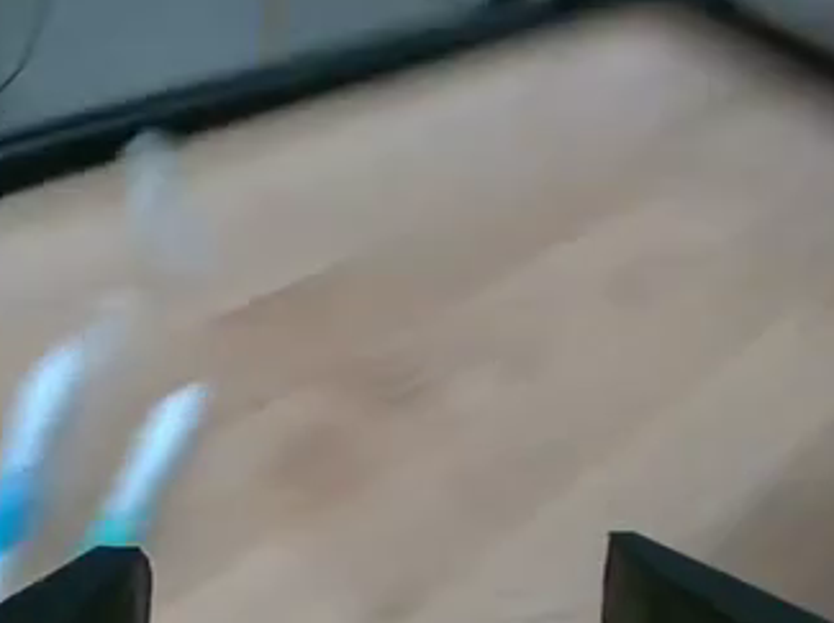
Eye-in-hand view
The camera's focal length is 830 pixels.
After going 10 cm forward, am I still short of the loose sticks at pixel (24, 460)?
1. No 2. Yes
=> 2.
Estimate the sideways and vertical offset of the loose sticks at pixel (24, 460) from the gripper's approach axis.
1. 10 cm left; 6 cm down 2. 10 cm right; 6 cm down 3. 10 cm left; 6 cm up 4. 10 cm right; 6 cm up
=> 1.
